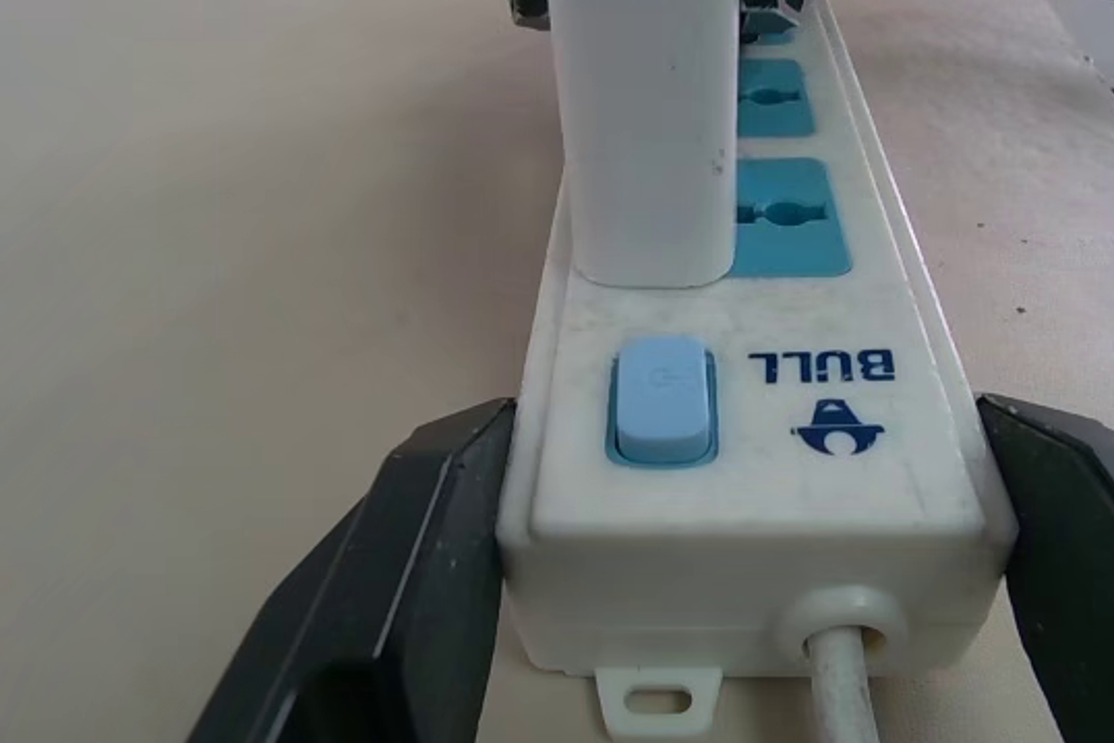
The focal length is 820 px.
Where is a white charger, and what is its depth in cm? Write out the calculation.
Position in the image: (647, 75)
Endpoints: (558, 78), (736, 78)
Apparent size = 736 - 558 = 178 px
Physical size ~ 2.1 cm
Distance from the camera = focal length * physical size / apparent size = 820 * 2.1 / 178 = 9.7 cm
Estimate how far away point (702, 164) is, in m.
0.100
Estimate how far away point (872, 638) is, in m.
0.096
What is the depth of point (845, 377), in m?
0.100
